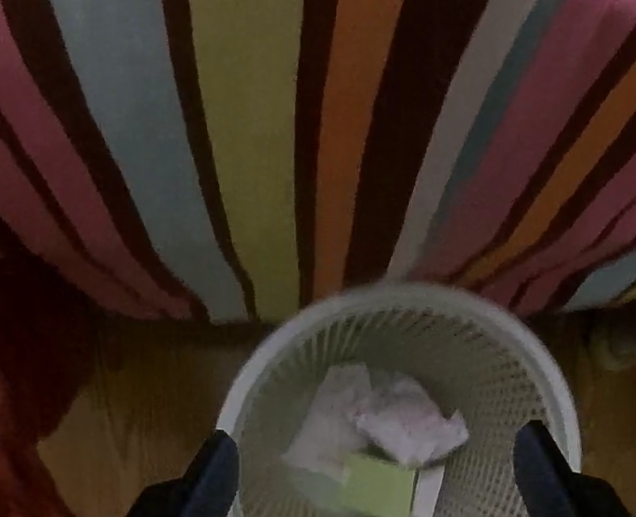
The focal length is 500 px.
The camera is separated from pixel (148, 203) by 19.8 centimeters.
The camera is separated from pixel (45, 2) by 10.6 centimeters.
The camera is separated from pixel (418, 136) by 17.1 centimeters.
The camera is separated from pixel (336, 140) by 17.3 centimeters.
